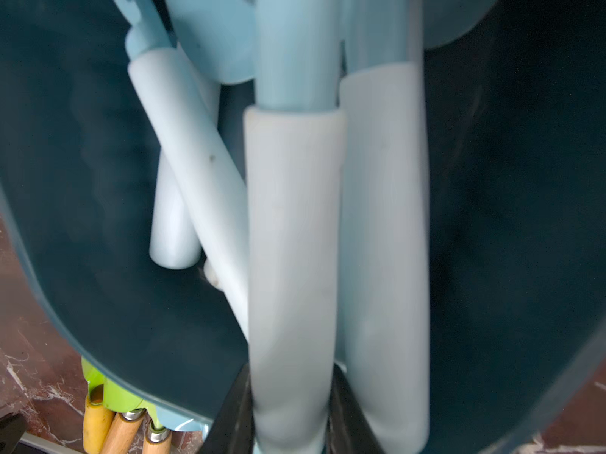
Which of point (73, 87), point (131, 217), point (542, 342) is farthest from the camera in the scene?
point (131, 217)

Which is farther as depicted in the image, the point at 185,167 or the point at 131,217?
the point at 131,217

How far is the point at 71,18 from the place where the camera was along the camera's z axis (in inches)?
3.21

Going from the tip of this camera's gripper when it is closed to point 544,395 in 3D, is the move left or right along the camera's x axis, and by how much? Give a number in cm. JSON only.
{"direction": "right", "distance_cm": 6.1}

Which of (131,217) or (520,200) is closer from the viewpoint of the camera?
(520,200)

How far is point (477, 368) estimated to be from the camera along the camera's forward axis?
0.083 meters

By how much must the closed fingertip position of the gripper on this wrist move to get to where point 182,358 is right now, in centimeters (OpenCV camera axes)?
(-4.9, 0.4, 1.6)

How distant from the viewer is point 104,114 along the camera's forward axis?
0.097 metres

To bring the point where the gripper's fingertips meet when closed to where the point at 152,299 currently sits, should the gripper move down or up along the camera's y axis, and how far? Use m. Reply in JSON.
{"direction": "up", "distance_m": 0.018}

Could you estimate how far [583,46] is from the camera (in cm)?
6.7

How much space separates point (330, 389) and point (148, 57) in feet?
0.356

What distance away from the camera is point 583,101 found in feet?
0.214

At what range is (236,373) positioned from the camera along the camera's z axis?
111mm

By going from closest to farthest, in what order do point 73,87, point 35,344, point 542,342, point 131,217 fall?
point 542,342 → point 73,87 → point 131,217 → point 35,344

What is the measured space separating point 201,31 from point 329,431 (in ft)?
0.407

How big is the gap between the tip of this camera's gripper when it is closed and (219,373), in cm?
3.7

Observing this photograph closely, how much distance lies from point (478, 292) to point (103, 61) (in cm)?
15.8

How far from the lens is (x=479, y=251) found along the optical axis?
0.095 meters

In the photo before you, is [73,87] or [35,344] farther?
[35,344]

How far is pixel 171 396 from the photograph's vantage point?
100 millimetres

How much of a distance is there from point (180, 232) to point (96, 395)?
7.38 inches

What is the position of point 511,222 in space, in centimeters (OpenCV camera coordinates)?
(6.5, -0.1, 8.3)

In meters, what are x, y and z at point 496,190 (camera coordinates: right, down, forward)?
(0.067, -0.012, 0.092)

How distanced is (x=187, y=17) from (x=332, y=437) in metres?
0.125

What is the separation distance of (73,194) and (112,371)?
0.220ft

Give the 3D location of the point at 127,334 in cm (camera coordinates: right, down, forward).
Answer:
(-7.7, 4.4, 10.6)

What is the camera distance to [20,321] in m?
0.229
